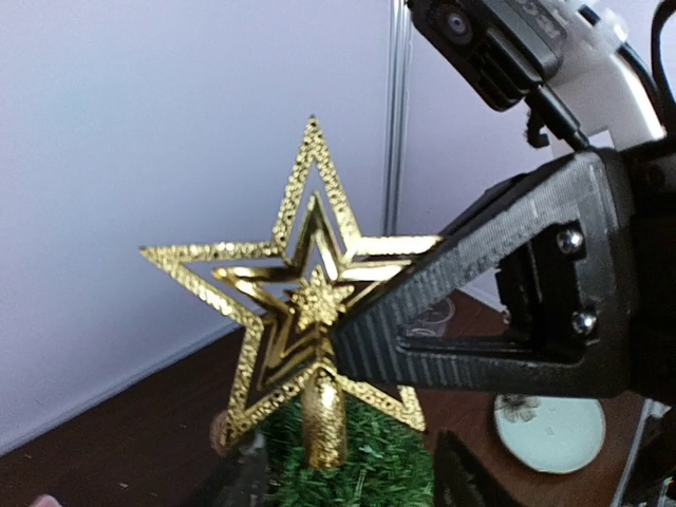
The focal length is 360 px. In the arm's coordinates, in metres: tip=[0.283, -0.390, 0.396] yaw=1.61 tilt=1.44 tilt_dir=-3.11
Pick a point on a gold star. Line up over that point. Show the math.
Gold star: pixel (297, 348)
Where the gripper would land: (350, 448)
Gap right in the picture ≈ -0.014 m
Gap up in the picture ≈ 0.014 m
Picture right, in the arm's axes = (cos(yaw), sin(yaw)) = (cos(1.61), sin(1.61)) = (-0.039, 0.999)
Picture up, in the arm's axes = (-sin(yaw), cos(yaw)) = (-0.999, -0.039)
Move = gap right × picture right + gap up × picture up = -0.014 × (-0.039, 0.999) + 0.014 × (-0.999, -0.039) = (-0.013, -0.015) m
Target = tip + move = (0.283, -0.390) + (-0.013, -0.015) = (0.270, -0.405) m
Distance to move = √((-0.013)² + (-0.015)²) = 0.01985 m
Lined up to begin with (within 0.02 m)? 0.01985 < 0.02, so yes
